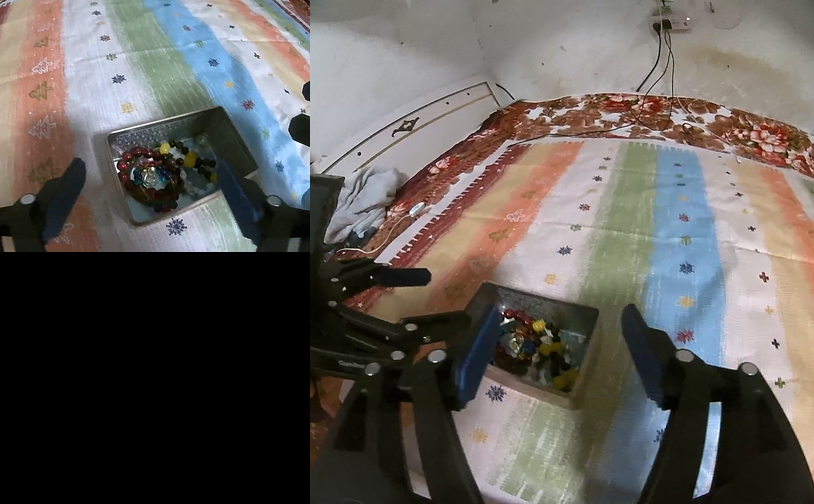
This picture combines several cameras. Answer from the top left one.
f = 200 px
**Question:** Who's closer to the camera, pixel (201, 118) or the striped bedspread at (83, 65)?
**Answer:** Closer: pixel (201, 118)

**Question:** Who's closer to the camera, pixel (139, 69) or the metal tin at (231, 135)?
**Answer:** Closer: the metal tin at (231, 135)

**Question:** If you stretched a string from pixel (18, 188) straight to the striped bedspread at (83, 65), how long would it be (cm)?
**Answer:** Looks like 22.7 cm.

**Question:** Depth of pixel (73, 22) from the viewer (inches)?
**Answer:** It's about 14.8 in away.

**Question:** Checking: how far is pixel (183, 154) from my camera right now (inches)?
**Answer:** Somewhere near 9.7 in.

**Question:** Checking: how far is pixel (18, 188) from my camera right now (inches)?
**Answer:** Somewhere near 7.6 in.

